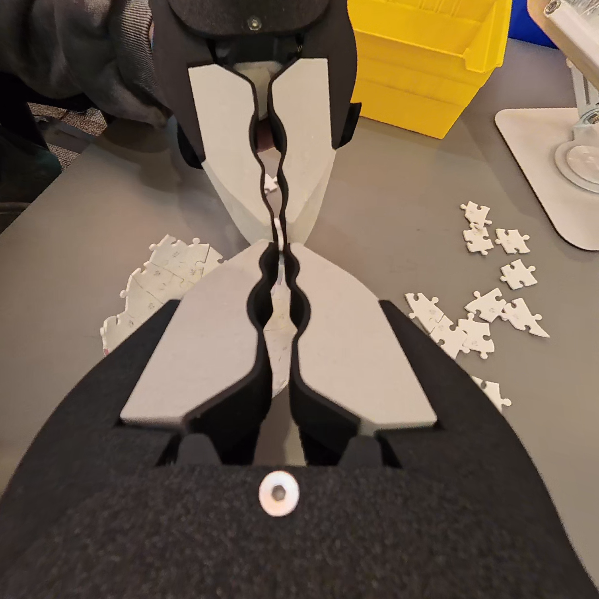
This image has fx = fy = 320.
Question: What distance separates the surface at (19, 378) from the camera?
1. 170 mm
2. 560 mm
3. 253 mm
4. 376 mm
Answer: 3.

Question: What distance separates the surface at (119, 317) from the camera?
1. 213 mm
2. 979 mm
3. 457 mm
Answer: 1.

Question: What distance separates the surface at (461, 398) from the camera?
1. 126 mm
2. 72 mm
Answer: 2.

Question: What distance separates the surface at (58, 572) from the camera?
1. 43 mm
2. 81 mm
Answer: 1.

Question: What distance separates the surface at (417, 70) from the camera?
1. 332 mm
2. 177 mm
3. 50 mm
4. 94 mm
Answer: 1.

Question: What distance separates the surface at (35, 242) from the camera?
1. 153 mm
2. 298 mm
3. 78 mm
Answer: 2.

